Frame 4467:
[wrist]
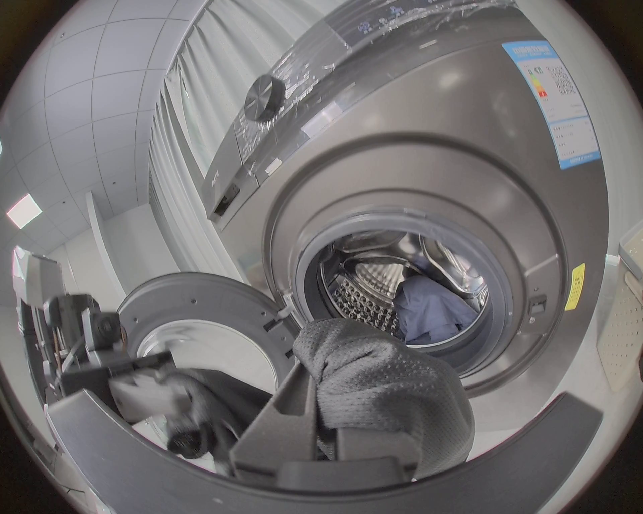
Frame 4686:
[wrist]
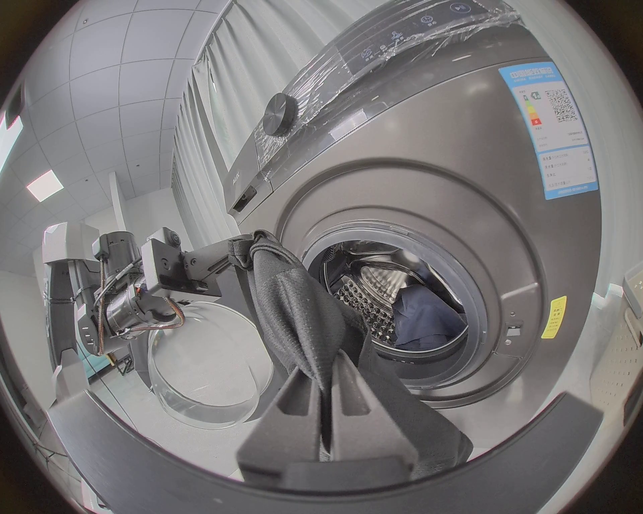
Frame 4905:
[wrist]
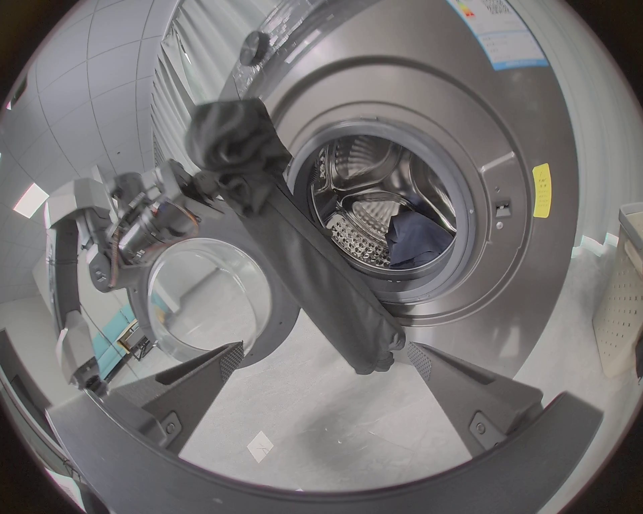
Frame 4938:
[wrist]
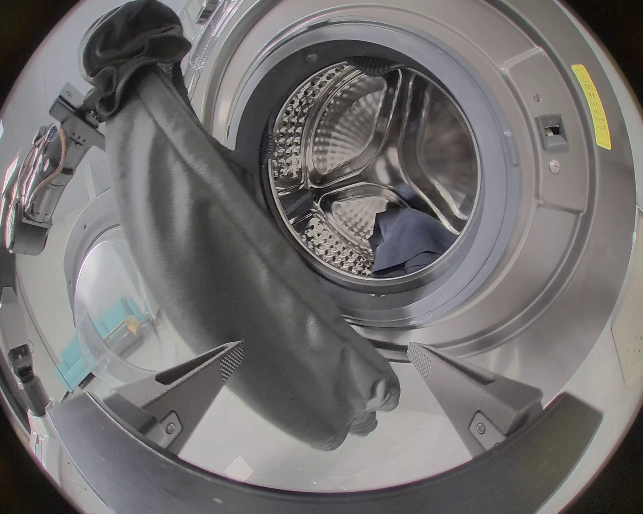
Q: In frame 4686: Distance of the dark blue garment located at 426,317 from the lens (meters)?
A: About 0.353 metres
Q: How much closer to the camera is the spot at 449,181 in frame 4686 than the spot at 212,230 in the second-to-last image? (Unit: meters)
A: 0.202 metres
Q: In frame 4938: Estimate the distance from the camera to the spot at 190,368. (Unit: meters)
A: About 0.053 metres
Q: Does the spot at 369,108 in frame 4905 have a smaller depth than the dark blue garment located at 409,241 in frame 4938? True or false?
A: True
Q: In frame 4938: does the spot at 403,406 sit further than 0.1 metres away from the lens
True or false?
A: True
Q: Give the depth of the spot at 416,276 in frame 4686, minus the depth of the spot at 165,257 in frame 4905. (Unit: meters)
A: 0.172 metres
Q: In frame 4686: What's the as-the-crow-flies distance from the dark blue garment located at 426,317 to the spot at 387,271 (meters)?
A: About 0.213 metres
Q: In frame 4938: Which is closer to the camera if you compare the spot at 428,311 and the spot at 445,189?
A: The spot at 428,311
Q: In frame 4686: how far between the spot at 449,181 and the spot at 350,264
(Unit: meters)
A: About 0.518 metres
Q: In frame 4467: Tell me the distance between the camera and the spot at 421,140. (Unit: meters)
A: About 0.116 metres
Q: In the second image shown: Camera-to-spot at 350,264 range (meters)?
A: About 0.633 metres
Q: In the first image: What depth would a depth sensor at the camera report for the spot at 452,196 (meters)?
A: About 0.127 metres
